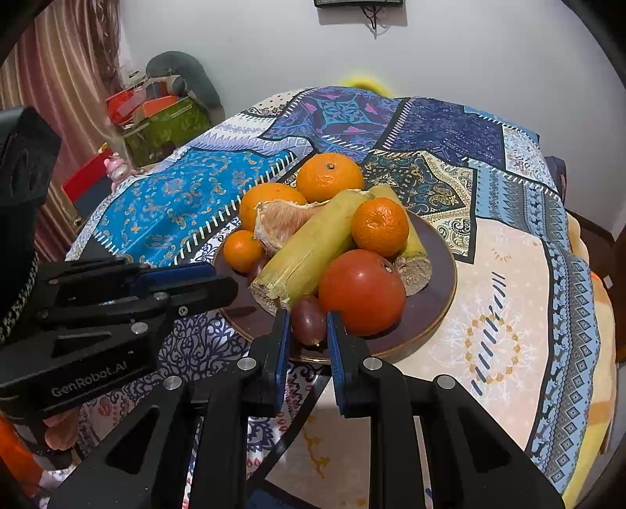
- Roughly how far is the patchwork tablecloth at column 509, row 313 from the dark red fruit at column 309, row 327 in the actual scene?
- 6.4 inches
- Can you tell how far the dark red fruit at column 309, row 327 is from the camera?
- 4.8 inches
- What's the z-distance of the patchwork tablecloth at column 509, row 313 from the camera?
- 5.5 inches
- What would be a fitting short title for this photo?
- Fruit plate on patchwork cloth
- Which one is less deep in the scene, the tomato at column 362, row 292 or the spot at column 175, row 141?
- The tomato at column 362, row 292
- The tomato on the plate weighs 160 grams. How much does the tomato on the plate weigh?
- The tomato weighs 160 grams.
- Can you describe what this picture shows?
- A black gripper with blue-edged jaws reaches toward a plate of oranges, a tomato and other produce on a patchwork-patterned cloth.
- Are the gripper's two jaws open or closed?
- The gripper's jaws are open.
